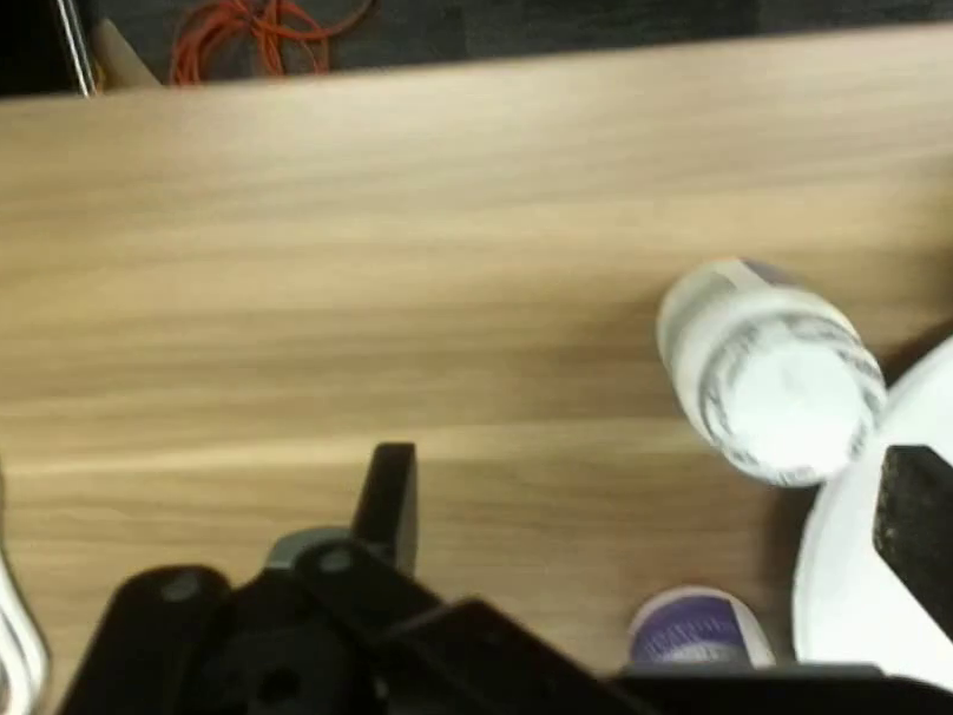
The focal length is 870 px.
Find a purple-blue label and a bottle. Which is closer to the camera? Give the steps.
Purple-blue label: pixel (690, 630), depth: about 27.7 cm
Bottle: pixel (774, 371), depth: about 19.3 cm
Compare the depths: 19.3 < 27.7
Closer to the camera: bottle
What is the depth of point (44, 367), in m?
0.301
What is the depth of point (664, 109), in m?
0.262
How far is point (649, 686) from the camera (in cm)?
9.4
